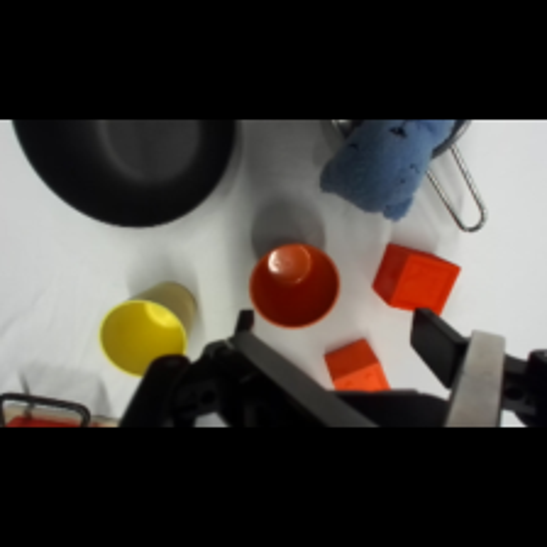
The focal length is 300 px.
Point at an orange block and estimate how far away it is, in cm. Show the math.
Location: (409, 279)
Edge pixels: (405, 309), (426, 254)
Size in pixels = √((426 − 405)² + (309 − 254)²) = 59 px
Physical size ≈ 5.7 cm
Distance from the camera = focal length × physical size / size in pixels = 300 × 5.7 / 59 = 29.0 cm
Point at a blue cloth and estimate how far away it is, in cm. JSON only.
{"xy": [379, 167], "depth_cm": 21.6}
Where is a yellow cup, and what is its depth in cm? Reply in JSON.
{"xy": [157, 323], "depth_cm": 33.8}
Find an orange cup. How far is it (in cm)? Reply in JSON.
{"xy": [294, 286], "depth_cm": 32.9}
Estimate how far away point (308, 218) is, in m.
0.32
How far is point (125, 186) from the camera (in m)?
0.29
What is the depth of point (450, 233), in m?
0.32
